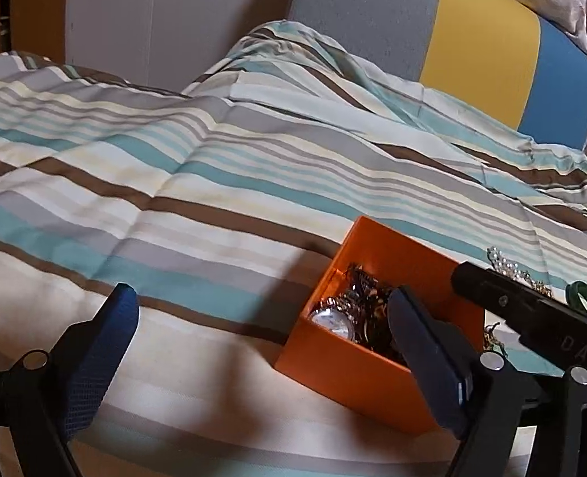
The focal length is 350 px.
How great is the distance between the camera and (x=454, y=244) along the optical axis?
32.9 centimetres

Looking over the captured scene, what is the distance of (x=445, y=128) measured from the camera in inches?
33.28

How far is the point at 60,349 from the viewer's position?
72 mm

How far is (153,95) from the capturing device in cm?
38.8

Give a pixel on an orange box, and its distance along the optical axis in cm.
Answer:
(370, 377), 16.2 cm

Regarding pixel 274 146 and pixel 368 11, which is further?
pixel 368 11

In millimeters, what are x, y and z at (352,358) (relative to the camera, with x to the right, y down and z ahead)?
(28, 58, 160)

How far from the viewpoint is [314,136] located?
0.387 meters

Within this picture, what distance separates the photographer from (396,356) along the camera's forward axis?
21.5cm

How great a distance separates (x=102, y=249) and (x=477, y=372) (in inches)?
9.07

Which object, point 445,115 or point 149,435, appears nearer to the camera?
point 149,435

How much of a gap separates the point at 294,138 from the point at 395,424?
296 millimetres

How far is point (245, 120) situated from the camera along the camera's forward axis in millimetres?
379

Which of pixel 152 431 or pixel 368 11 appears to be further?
pixel 368 11

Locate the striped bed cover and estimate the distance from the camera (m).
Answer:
(93,186), 0.249 m

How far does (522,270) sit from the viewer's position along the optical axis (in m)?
0.336

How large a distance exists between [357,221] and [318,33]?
740 millimetres

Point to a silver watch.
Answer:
[336,320]

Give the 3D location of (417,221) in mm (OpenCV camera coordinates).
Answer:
(124, -14, 336)

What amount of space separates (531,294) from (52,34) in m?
1.589
